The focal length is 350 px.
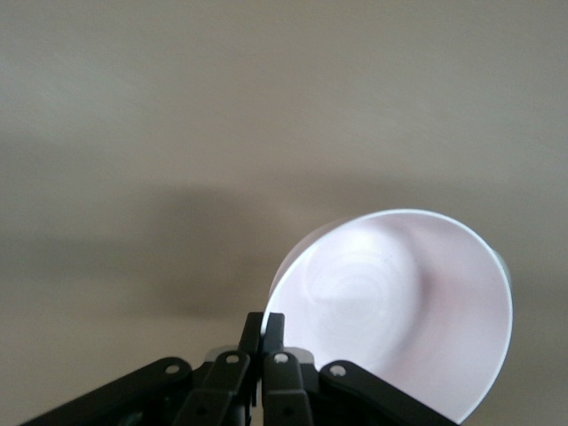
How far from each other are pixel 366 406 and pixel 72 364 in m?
0.310

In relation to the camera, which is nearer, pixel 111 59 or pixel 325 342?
pixel 325 342

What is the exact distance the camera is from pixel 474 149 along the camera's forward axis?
32.9 centimetres

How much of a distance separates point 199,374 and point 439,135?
297 mm

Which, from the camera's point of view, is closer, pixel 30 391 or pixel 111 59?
pixel 111 59

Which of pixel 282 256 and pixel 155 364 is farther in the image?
pixel 282 256

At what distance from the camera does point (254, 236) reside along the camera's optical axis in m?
0.310

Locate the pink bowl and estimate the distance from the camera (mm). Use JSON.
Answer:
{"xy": [398, 311], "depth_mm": 207}

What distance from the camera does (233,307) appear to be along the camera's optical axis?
32.0 cm

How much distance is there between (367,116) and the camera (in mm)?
305

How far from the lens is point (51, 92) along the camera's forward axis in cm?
26.1

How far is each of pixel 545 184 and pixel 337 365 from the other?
0.350 metres

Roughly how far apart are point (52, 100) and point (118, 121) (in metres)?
0.049

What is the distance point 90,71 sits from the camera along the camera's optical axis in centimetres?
26.2

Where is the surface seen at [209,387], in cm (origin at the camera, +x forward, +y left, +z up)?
(10.2, 2.3, -5.1)

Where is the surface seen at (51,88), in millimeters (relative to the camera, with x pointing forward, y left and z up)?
(260, 179, 98)

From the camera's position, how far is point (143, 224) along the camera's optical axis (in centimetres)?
29.2

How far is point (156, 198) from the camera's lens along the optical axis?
0.289 meters
